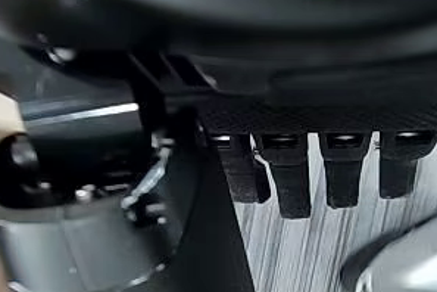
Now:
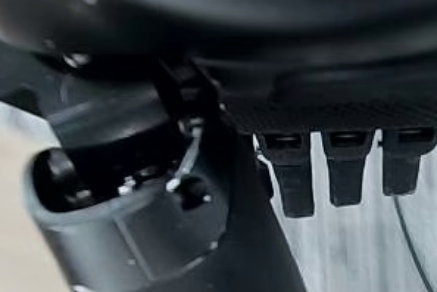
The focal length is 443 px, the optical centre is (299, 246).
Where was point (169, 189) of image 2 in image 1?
moved
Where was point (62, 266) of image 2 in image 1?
on the gripper
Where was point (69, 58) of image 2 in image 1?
on the gripper
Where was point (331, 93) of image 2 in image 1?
on the gripper
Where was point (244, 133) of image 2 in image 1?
on the gripper
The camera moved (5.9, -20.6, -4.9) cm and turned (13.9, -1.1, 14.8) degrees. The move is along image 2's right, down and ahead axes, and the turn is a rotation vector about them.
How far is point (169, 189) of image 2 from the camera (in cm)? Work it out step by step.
Match in image 1: it moved, so can't triangulate
Depth by eye ≈ 6.7 cm
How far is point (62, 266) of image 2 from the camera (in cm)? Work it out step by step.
Match in image 1: it moves with the camera, so can't triangulate
Depth by eye ≈ 7.2 cm
